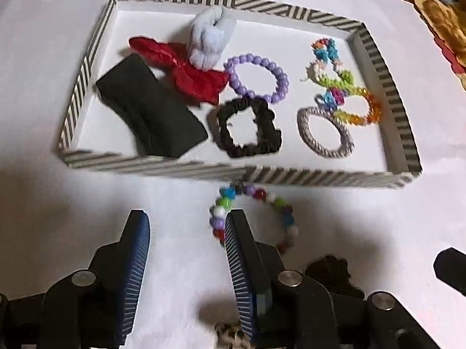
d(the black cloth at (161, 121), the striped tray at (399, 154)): 24 centimeters.
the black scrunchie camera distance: 28 centimeters.
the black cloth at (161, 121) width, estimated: 5 centimeters.
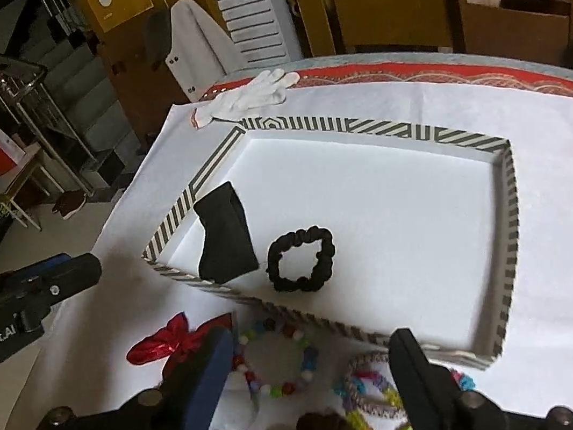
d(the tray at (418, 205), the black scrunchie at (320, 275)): 12 centimeters.
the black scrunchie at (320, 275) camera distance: 27 centimeters.
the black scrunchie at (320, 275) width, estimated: 6 centimeters.
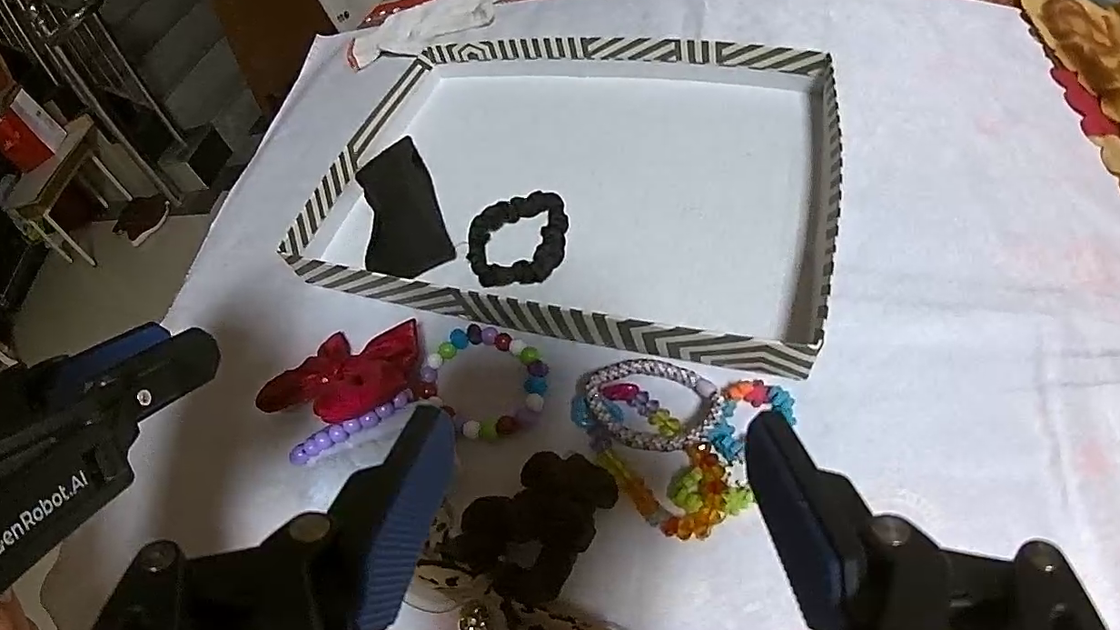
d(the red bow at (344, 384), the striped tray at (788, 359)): 21 centimeters.
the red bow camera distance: 25 centimeters.
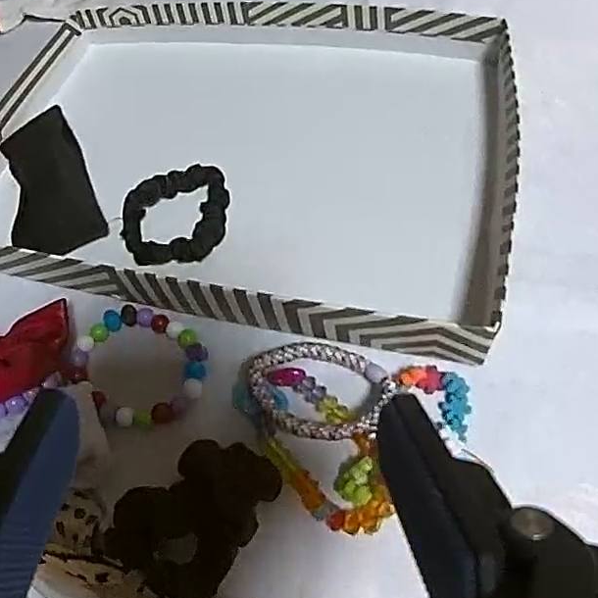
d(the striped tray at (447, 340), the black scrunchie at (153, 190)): 18 centimeters.
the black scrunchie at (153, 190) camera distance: 34 centimeters.
